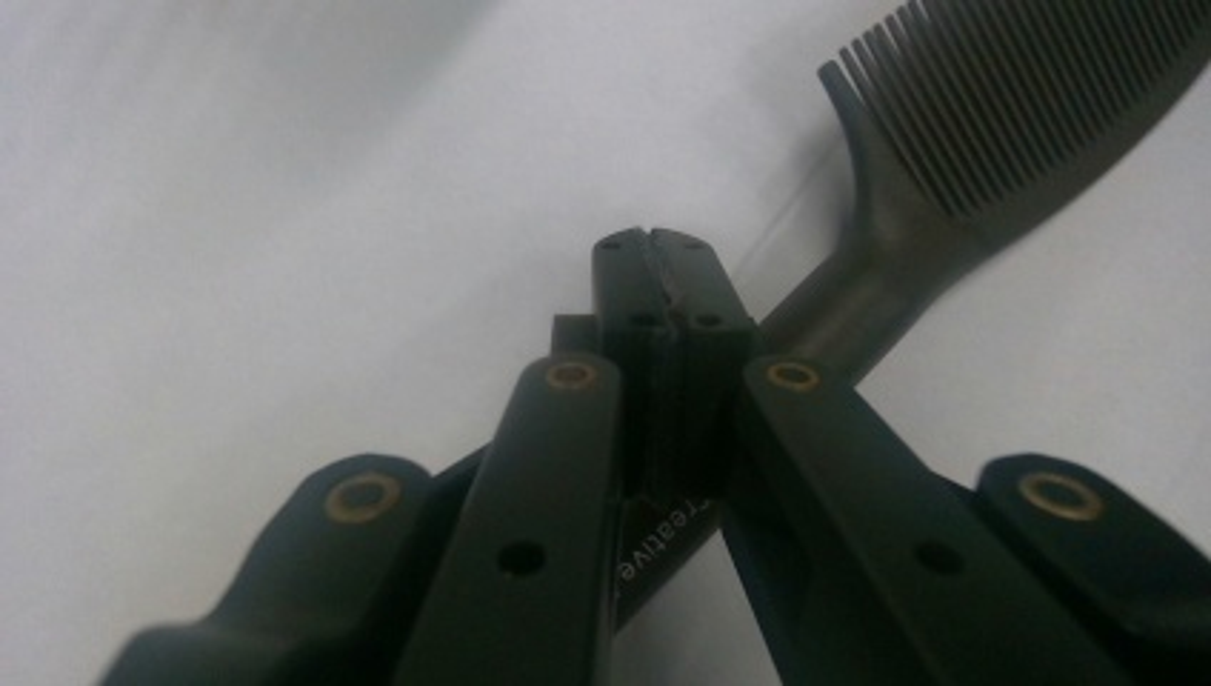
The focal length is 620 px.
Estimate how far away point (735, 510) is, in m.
0.09
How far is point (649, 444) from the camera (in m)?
0.09
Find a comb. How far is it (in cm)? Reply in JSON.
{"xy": [869, 270], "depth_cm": 9.9}
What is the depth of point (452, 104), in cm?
11.4
